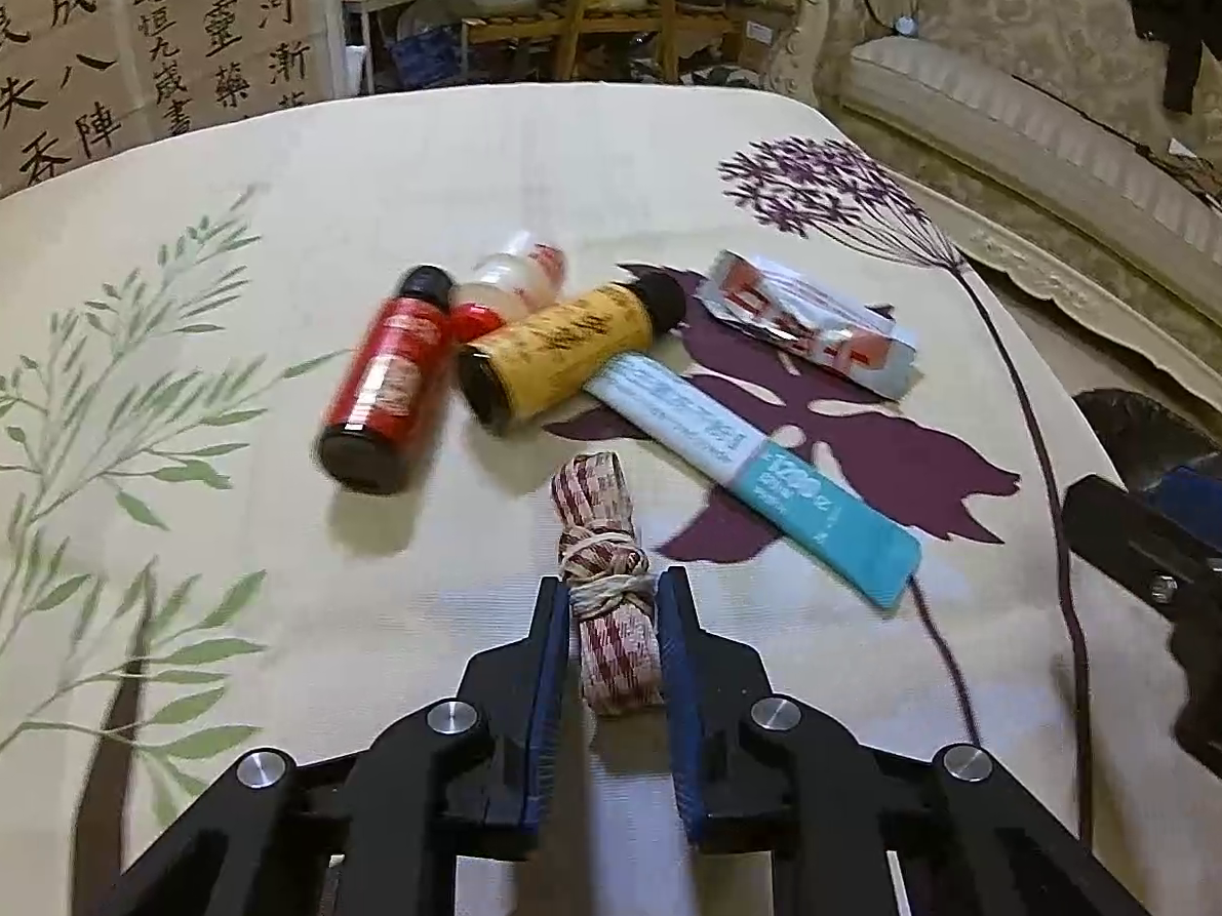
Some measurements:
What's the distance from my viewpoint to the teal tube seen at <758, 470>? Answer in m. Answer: 0.150 m.
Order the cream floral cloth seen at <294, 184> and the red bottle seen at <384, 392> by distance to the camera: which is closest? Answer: The red bottle.
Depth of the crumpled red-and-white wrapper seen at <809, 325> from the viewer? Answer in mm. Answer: 182 mm.
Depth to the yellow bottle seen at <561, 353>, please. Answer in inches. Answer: 6.1 in.
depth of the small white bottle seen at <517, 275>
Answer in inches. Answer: 6.7 in.
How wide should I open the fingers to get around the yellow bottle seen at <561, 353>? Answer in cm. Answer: 2.2 cm.
